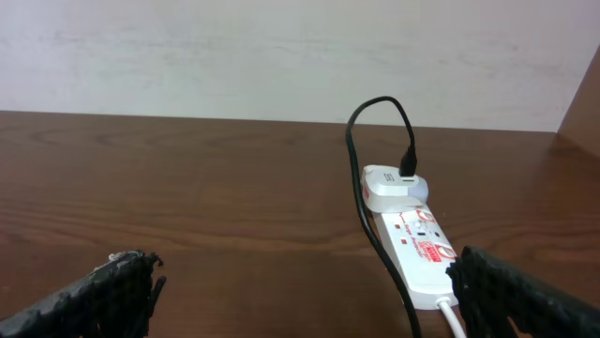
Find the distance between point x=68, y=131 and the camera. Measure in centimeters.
The range from the camera to point x=68, y=131 is 54.7 cm.
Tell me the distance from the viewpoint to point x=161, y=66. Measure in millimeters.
Point x=161, y=66 has a depth from the camera of 561 mm.
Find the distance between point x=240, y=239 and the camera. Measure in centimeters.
Looking through the camera, point x=240, y=239 is about 32.9 cm away.
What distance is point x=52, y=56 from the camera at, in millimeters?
The range from the camera to point x=52, y=56 is 550 mm.
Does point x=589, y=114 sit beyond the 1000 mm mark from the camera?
no
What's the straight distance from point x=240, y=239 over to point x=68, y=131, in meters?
The actual distance between point x=240, y=239 and point x=68, y=131 is close to 0.438 m.
